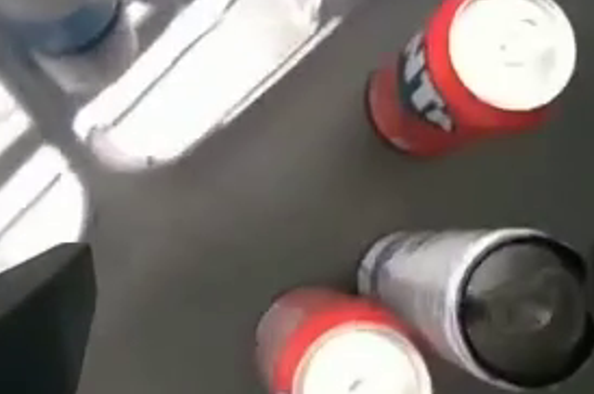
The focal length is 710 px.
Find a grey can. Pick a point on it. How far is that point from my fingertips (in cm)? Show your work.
Where the fingertips would meet: pixel (340, 276), depth ≈ 11.0 cm
Grey can: pixel (478, 286), depth ≈ 24.9 cm
Forward = object depth − fingertip depth = 24.9 − 11.0 = 13.9 cm
Right of the fingertips ≈ 6.2 cm
Down from the fingertips ≈ 2.8 cm
Total distance = √(forward² + right² + down²) = √(13.9² + 6.2² + 2.8²) = 15.5 cm
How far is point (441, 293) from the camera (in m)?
0.265
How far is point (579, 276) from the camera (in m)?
0.252
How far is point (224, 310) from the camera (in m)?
0.390
